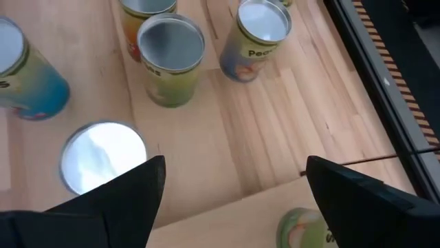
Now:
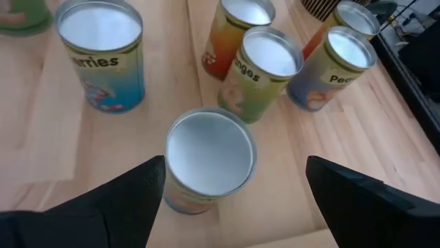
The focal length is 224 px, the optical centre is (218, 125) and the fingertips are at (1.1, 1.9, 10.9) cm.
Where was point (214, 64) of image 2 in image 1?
[134, 51]
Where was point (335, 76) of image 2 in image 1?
[252, 51]
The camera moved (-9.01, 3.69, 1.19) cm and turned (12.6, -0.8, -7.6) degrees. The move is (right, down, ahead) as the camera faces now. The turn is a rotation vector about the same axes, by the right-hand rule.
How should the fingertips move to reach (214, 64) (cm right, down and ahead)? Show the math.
Match in image 1: (134, 51)
Lens distortion: small
With the camera's turn undone = (134, 51) rotated by (-12.6, 0.8, 7.6) degrees = (148, 93)
Shift in x = 148 − 214 = -66 px
Pixels from centre = 148 − 218 = -70 px
Depth = (focal length × move right − pixels from centre × move ahead) / shift = (224 × (-9.01) − (-70) × 1.19) / (-66) = (-2018.24 − (-83.3)) / (-66) = -1934.94 / (-66) = 29.3 cm
Right of the camera = (x − centre x) × depth / focal length = (214 − 218) × 29.3 / 224 = -0.5 cm
Down from the camera = (y − centre y) × depth / focal length = (64 − 125) × 29.3 / 224 = -8.0 cm
Offset = (right, down, depth) − fingertips = (-0.5, -8.0, 29.3) − (1.1, 1.9, 10.9) = (-1.6, -9.9, 18.4) cm
Would closing now pinch that exact spot? no
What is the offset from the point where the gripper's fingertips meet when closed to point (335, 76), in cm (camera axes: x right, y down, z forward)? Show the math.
Match in image 1: (252, 51)
Lens distortion: small
With the camera's turn undone = (252, 51) rotated by (-12.6, 0.8, 7.6) degrees = (260, 108)
Shift in x = 260 − 335 = -75 px
Pixels from centre = 260 − 218 = 42 px
Depth = (focal length × move right − pixels from centre × move ahead) / shift = (224 × (-9.01) − 42 × 1.19) / (-75) = (-2018.24 − 49.98) / (-75) = -2068.22 / (-75) = 27.6 cm
Right of the camera = (x − centre x) × depth / focal length = (335 − 218) × 27.6 / 224 = 14.4 cm
Down from the camera = (y − centre y) × depth / focal length = (76 − 125) × 27.6 / 224 = -6.0 cm
Offset = (right, down, depth) − fingertips = (14.4, -6.0, 27.6) − (1.1, 1.9, 10.9) = (13.3, -7.9, 16.7) cm
Would closing now pinch that exact spot? no
